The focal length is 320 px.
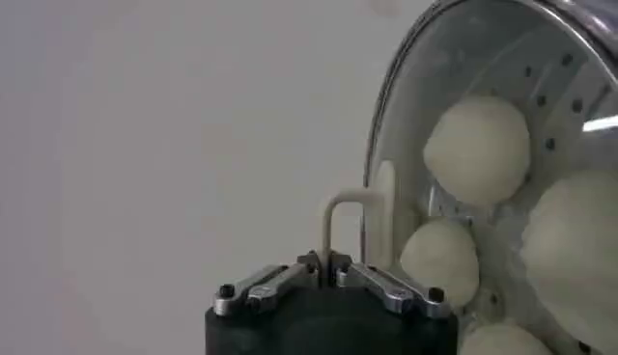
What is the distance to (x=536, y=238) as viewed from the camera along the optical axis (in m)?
0.143

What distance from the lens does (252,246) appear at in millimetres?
511

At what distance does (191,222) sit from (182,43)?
0.925 feet

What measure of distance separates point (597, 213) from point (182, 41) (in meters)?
0.537

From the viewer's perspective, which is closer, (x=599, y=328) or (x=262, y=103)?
(x=599, y=328)

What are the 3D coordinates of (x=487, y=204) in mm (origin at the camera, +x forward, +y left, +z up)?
(219, -125, -19)

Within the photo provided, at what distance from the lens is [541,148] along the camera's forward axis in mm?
197

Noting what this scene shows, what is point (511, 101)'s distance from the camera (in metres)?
0.213

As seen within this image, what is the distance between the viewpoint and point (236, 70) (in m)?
0.506

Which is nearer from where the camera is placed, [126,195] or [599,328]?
[599,328]

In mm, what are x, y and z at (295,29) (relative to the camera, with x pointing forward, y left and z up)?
(513, 18, 240)

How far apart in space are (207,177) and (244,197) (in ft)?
0.219

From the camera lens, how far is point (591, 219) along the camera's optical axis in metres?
0.124

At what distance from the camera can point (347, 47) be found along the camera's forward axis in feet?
1.707

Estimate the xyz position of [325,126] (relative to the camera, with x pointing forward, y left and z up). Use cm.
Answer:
(51.8, -3.1, 8.3)

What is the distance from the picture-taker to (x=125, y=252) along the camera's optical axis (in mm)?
499

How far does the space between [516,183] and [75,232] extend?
1.904ft

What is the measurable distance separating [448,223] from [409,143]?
7.8 centimetres

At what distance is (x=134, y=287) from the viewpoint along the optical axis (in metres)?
0.500

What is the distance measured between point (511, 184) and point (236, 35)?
17.82 inches
